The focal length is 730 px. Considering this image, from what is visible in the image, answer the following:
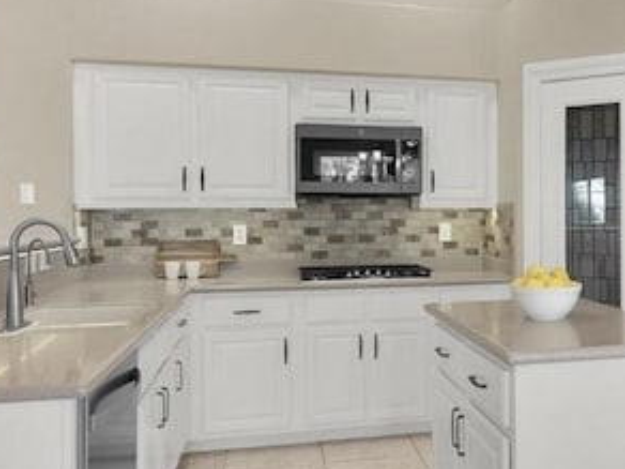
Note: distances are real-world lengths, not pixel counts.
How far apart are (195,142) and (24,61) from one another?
95 centimetres

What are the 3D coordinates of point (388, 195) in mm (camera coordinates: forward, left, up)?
(4607, -486, 244)

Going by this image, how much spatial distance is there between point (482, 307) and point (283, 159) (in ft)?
6.25

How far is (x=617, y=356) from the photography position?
1.98m

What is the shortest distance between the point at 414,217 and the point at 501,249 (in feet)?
2.05

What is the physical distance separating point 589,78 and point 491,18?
2.66 feet

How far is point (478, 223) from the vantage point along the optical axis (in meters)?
4.79

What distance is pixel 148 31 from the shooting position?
422 cm

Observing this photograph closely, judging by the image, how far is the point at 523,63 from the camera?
4126 mm

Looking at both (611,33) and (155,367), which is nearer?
(155,367)

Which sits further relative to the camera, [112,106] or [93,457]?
[112,106]

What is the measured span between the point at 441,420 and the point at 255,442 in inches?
62.8

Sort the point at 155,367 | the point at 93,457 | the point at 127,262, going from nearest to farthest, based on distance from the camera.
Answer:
1. the point at 93,457
2. the point at 155,367
3. the point at 127,262

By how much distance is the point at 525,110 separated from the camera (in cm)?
413

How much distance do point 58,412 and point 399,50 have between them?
10.0 feet

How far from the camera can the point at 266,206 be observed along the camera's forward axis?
14.4ft

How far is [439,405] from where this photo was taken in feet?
9.34

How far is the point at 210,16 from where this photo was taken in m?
4.26

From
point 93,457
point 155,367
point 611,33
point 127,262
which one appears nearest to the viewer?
point 93,457

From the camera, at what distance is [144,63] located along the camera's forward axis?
4.25 m

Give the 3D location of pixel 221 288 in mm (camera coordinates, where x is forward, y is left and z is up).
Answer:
(4038, 452, -273)

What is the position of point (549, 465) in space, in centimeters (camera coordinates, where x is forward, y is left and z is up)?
(200, -66, -64)
